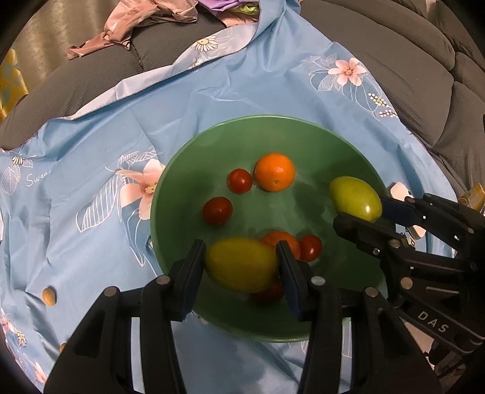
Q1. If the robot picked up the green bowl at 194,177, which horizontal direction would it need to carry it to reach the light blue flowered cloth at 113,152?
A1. left

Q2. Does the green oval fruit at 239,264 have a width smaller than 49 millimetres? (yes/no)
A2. yes

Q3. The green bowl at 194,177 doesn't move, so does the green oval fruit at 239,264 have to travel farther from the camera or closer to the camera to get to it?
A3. farther

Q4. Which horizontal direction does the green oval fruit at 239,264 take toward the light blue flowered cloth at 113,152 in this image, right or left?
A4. left

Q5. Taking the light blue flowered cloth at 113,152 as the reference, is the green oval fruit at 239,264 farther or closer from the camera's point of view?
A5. closer

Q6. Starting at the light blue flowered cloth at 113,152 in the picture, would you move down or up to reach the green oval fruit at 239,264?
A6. down

